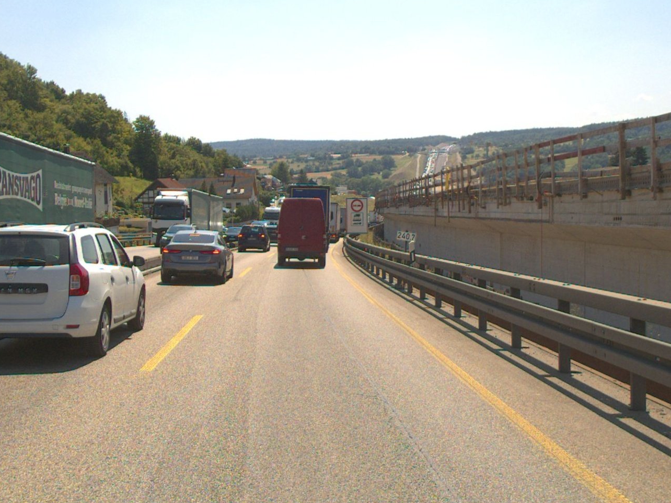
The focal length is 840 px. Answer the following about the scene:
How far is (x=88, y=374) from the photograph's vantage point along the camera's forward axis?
8902 mm

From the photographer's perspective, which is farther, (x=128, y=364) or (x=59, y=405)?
(x=128, y=364)

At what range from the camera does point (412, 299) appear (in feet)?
62.8

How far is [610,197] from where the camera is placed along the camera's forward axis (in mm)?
21062

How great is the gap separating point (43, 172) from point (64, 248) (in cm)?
2132

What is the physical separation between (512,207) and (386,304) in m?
13.4

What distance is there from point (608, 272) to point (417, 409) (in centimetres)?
1806

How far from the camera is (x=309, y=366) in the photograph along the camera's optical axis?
9.51m

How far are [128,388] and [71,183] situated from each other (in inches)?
1014

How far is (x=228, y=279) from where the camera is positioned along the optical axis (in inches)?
987

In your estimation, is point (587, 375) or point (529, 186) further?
point (529, 186)

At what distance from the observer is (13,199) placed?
2585 cm

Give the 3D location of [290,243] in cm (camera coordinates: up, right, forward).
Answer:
(32, -175, 3288)

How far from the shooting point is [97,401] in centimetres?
751

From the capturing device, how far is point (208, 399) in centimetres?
761

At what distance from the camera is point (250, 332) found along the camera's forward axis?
12584 mm

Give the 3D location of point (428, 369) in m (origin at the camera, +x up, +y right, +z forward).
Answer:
(-1.24, 1.04, 9.48)

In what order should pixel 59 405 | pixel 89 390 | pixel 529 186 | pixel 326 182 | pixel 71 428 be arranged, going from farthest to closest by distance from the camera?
1. pixel 326 182
2. pixel 529 186
3. pixel 89 390
4. pixel 59 405
5. pixel 71 428

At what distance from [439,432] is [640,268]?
1691cm

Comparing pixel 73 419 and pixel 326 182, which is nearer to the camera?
pixel 73 419

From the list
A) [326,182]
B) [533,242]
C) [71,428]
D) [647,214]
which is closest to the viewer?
[71,428]

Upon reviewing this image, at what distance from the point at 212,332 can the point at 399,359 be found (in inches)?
134

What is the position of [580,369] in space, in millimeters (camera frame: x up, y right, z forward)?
(-1279, 2792, 9778)
